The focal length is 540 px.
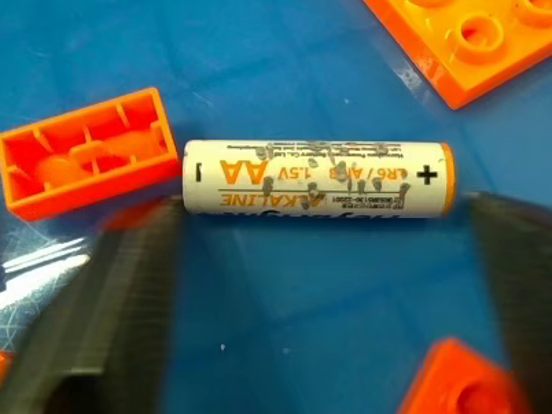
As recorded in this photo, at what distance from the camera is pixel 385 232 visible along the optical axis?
0.109m

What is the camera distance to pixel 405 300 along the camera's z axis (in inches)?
4.14

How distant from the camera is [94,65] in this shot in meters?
0.119

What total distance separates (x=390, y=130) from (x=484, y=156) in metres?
0.020

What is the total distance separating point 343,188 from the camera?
0.101 metres

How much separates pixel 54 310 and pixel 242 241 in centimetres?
4.7

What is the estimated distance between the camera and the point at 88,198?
0.104 metres

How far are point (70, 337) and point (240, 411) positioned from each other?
0.149 ft

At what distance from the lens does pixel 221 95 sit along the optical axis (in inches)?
4.64

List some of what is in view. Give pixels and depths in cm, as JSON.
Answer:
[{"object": "AA battery", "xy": [316, 178], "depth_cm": 10.1}]

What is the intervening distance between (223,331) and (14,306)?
0.041 m

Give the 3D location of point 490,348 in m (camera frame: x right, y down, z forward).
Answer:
(0.039, 0.026, 0.102)

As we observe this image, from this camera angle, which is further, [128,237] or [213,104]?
[213,104]

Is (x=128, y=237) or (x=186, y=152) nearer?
(x=128, y=237)

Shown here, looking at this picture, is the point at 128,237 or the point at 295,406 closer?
the point at 128,237

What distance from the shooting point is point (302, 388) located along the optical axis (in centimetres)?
10.0

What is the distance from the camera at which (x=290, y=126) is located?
0.381 ft

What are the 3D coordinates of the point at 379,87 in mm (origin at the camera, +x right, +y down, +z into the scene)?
(23, -26, 119)
